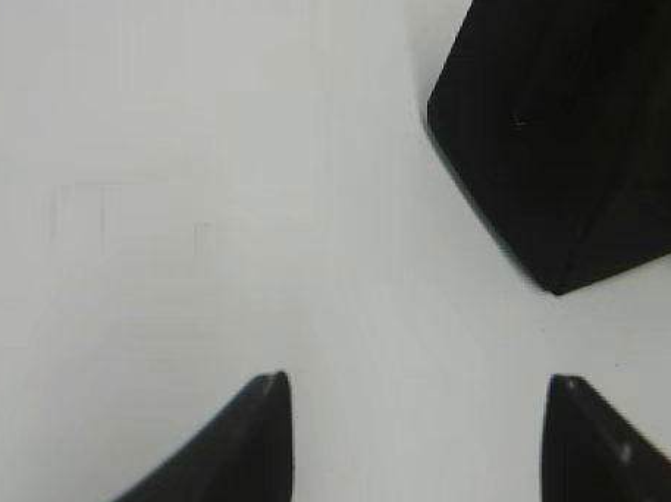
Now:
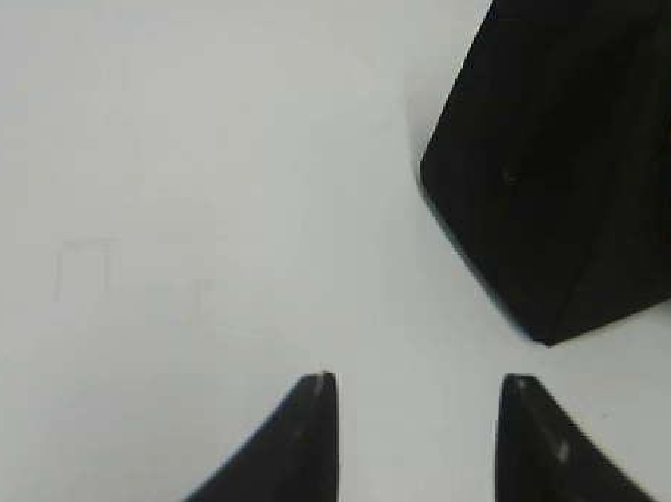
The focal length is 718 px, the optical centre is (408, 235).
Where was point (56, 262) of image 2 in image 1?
[48, 207]
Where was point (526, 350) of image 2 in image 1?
[535, 300]
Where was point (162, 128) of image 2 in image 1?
[155, 63]
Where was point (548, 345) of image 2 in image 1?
[557, 295]
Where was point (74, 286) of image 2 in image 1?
[68, 233]
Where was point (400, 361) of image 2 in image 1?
[404, 311]
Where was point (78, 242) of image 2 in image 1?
[71, 186]
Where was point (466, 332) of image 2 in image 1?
[473, 281]
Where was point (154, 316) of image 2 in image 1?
[152, 264]
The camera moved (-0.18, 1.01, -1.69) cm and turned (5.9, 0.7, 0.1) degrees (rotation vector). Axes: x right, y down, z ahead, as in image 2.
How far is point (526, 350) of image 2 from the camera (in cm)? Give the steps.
In image 1: (535, 300)
Lens distortion: small
With the camera's turn undone = (535, 300) rotated by (-5.9, -0.7, -0.1) degrees = (528, 375)
Shift in y = 375 - 350 = 25 px
Pixels from centre = 375 - 235 = 140 px
Depth = (focal length × move down - pixels from centre × move ahead) / shift = (718 × 1.01 - 140 × (-1.69)) / 25 = (725.18 - (-236.6)) / 25 = 961.78 / 25 = 38.5 cm
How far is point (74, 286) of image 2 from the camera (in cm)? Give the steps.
In image 1: (68, 233)
Lens distortion: small
With the camera's turn undone = (68, 233) rotated by (-5.9, -0.7, -0.1) degrees = (55, 308)
Shift in y = 308 - 286 = 22 px
Pixels from centre = 308 - 235 = 73 px
Depth = (focal length × move down - pixels from centre × move ahead) / shift = (718 × 1.01 - 73 × (-1.69)) / 22 = (725.18 - (-123.37)) / 22 = 848.55 / 22 = 38.6 cm
